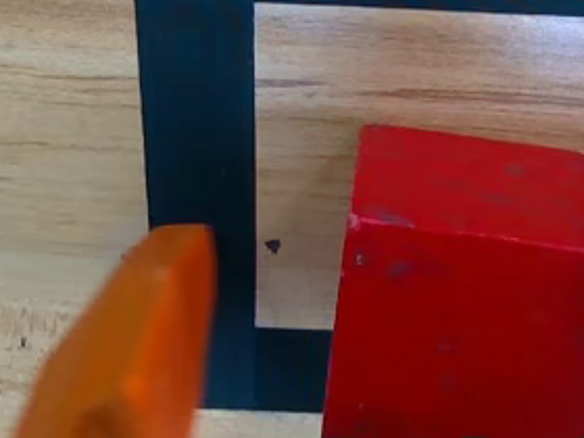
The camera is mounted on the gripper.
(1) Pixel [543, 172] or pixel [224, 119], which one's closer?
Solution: pixel [543, 172]
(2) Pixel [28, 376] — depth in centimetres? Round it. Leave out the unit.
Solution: 17
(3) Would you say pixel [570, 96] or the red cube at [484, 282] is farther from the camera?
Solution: pixel [570, 96]
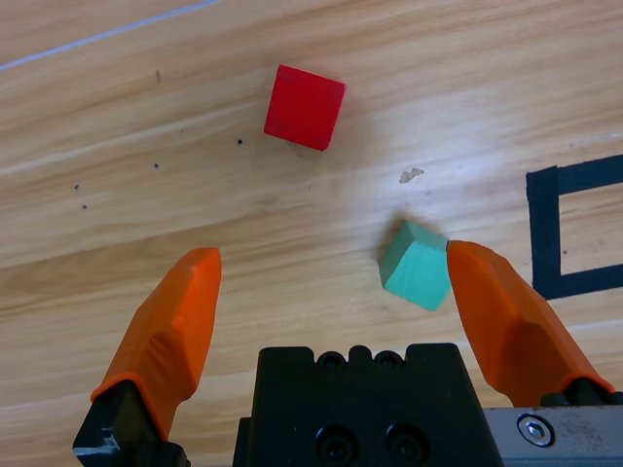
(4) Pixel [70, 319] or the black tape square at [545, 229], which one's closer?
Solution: black tape square at [545, 229]
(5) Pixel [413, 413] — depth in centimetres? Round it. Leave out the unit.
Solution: 7
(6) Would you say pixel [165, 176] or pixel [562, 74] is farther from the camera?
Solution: pixel [165, 176]
